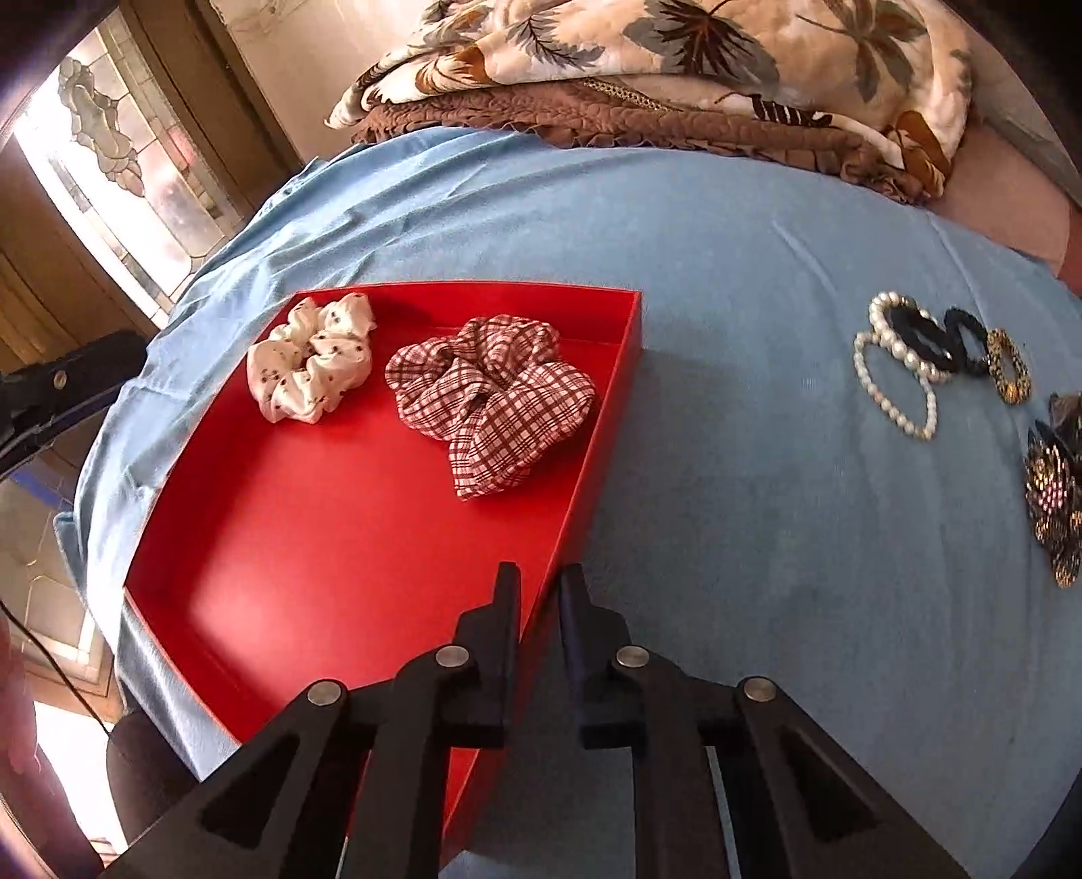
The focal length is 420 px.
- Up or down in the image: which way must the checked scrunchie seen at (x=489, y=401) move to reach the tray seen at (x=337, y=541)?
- Down
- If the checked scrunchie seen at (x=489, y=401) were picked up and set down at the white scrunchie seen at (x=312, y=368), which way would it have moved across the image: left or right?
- Left
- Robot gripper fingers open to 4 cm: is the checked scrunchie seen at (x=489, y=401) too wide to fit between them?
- Yep
